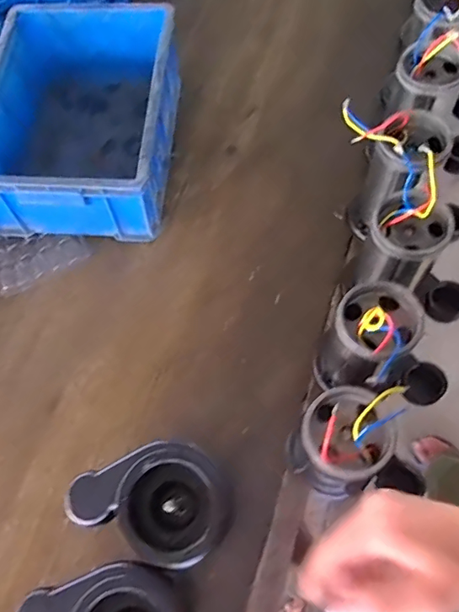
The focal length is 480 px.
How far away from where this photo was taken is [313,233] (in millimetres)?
811

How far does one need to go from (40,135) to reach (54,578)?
76.4cm

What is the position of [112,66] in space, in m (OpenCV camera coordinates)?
(-0.232, -0.468, 0.963)

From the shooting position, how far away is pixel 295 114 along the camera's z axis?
894mm

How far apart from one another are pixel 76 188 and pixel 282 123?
0.406 m

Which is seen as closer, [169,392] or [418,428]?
[169,392]

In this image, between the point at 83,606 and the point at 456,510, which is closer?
the point at 456,510

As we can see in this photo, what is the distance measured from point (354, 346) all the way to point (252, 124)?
0.547 meters

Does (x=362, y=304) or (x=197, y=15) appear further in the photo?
(x=197, y=15)

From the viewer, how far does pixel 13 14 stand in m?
0.879

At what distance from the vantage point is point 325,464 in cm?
46.8

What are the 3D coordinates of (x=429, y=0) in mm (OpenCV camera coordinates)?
(292, -448, 753)

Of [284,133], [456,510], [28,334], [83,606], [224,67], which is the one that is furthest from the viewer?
[224,67]

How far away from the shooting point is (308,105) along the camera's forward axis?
891 millimetres

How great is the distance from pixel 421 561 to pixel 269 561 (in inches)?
13.22

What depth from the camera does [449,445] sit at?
4.499 feet

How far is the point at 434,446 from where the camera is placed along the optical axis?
136.8 centimetres

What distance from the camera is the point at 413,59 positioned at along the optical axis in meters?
0.699

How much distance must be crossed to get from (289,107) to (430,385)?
0.553 m

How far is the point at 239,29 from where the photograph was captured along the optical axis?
41.75 inches

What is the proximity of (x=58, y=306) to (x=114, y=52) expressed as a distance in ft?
1.667

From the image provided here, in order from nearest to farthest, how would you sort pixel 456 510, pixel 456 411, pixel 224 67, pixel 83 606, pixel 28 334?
pixel 456 510, pixel 83 606, pixel 28 334, pixel 224 67, pixel 456 411

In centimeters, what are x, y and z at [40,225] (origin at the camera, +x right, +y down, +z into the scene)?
(-32.7, -13.8, 81.8)
